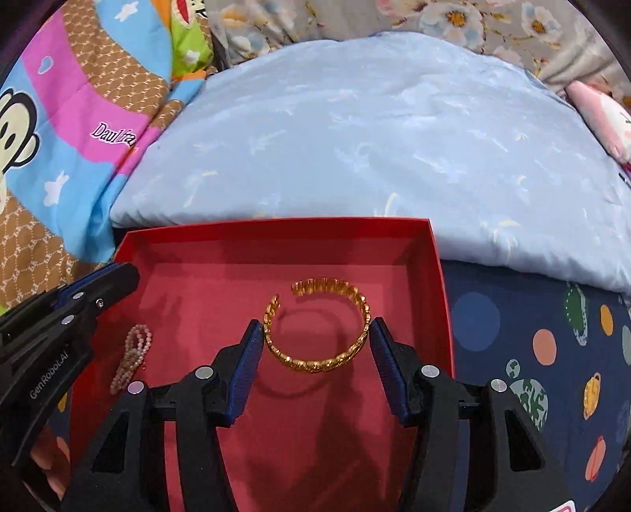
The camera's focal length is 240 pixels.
Q: Give me the range from the camera to the surface at (107,290). Tell me briefly.
A: The camera is 9.3cm from the surface at (107,290).
Q: Hey, which is nearer the camera, the surface at (368,278) or the surface at (353,150)? Tell me briefly.
A: That would be the surface at (368,278).
Q: From where this photo was taken, how far away is the surface at (506,236)? Tell me briefly.
A: Looks like 13.3cm.
Q: Tell me how far into the scene the surface at (314,72) sits, measured from the camera. Tell me briefly.
A: About 38.5cm.
Q: Please compute the straight-line distance between the surface at (333,239) and the surface at (353,150). Tell me briefly.
A: I'd say 9.9cm.
